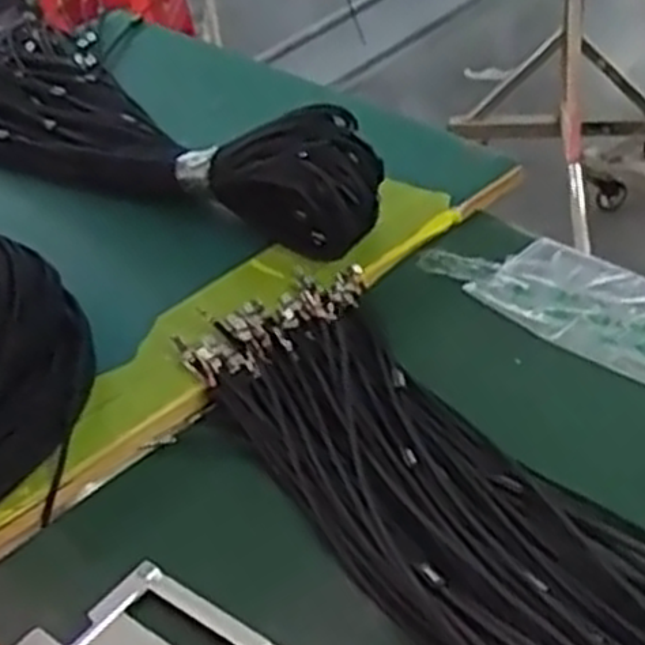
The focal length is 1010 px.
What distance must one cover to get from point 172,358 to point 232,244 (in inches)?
6.52

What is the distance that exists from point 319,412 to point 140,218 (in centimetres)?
33.2

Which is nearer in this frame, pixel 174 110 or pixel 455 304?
pixel 455 304

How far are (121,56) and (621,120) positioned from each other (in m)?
1.487

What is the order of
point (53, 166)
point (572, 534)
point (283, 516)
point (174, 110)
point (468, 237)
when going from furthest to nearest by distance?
point (174, 110), point (53, 166), point (468, 237), point (283, 516), point (572, 534)

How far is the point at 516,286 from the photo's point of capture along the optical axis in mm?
753

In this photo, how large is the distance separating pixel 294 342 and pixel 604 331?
0.709ft

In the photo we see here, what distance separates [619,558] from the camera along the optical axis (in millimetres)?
530

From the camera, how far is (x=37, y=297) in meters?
0.671

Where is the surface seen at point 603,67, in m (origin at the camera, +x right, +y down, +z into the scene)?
(0.617, -0.559, 2.218)

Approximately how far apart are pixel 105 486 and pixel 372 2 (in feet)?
7.688

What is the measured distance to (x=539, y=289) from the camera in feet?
2.461

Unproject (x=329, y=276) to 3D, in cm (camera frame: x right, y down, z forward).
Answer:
(0.6, -3.4, 75.0)

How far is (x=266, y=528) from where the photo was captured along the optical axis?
620mm

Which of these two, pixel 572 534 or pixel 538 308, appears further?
pixel 538 308

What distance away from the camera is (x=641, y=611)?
490mm

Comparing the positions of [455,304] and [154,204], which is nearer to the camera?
[455,304]

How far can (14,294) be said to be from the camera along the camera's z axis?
66.1 cm

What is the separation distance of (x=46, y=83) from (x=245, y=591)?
2.047ft

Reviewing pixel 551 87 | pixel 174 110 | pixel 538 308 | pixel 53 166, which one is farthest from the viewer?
pixel 551 87

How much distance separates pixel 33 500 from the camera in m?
0.622

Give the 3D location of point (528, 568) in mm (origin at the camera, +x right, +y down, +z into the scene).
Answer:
(111, 133, 538)

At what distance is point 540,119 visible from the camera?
7.185 feet
